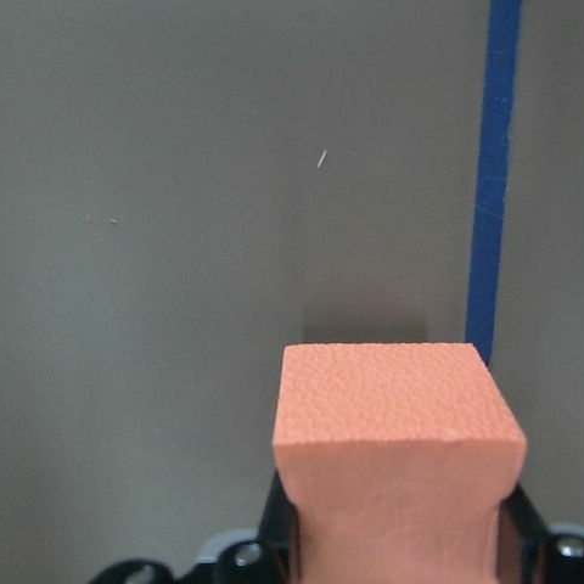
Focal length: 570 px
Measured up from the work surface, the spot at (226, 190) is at 0.0 inches.
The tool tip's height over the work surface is 1.6 inches.
